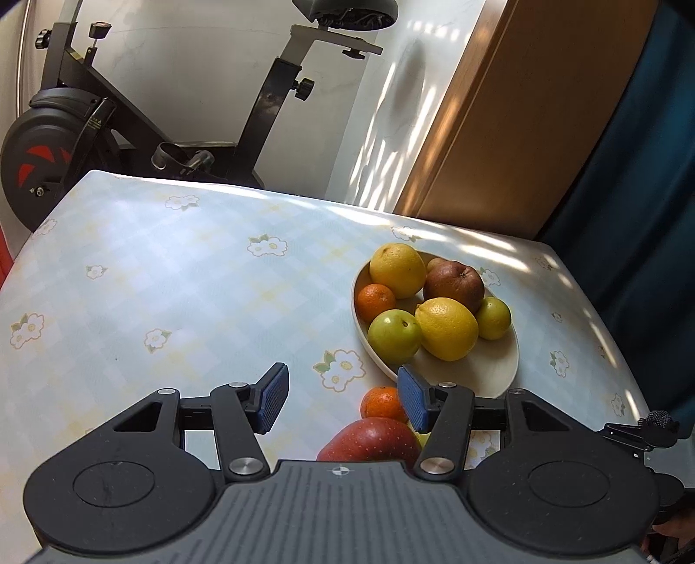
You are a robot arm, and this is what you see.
- Estimate how far from the lens the spot at pixel (230, 285) is. Measure in mm. Reply in plain English.
- The depth at the spot at pixel (230, 285) is 305 millimetres.
- For my depth test, please say which of the spot at pixel (412, 128) and the spot at pixel (465, 273) is the farther object. Reply in plain English.
- Between the spot at pixel (412, 128) and the spot at pixel (465, 273), the greater distance from the camera belongs to the spot at pixel (412, 128).
- Need to know the nearer one: the spot at pixel (355, 168) or the spot at pixel (482, 422). Reply in plain English.
- Of the spot at pixel (355, 168) and the spot at pixel (482, 422), the camera is closer to the spot at pixel (482, 422).
- Depth to the spot at pixel (496, 149), please. Measure in mm. Reply in plain English.
- The distance between the lens and the spot at pixel (496, 149) is 444 millimetres.
- Give the depth of the spot at pixel (547, 374) relative to the camera. Measure in mm. Reply in plain English.
- In this image, the depth of the spot at pixel (547, 374) is roughly 341 millimetres.
- Calculate the distance from the spot at pixel (230, 285) to the spot at pixel (482, 422). Measure in mm. Reply in plain English.
- The spot at pixel (230, 285) and the spot at pixel (482, 422) sit about 267 millimetres from each other.
